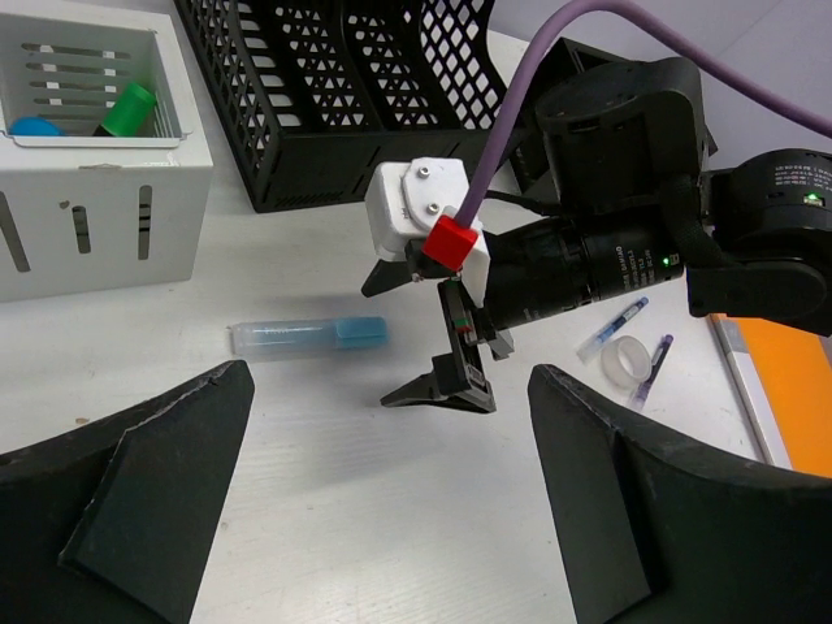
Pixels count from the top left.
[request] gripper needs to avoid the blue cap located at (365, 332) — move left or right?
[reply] right
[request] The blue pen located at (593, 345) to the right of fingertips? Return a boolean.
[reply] true
